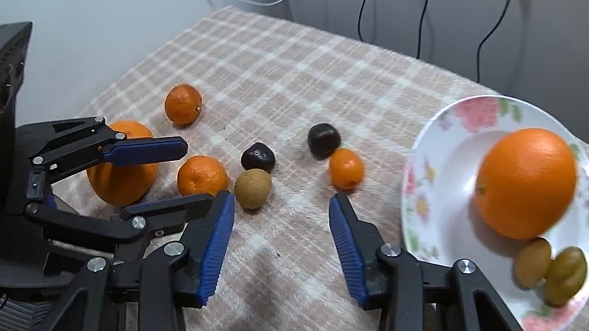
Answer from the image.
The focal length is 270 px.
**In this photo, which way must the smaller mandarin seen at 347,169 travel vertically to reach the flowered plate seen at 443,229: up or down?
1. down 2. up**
1.

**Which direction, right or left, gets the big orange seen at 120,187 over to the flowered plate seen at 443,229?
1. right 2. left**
1.

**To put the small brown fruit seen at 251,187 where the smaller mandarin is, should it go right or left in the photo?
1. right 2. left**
1.

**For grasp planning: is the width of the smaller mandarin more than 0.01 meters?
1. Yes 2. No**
1.

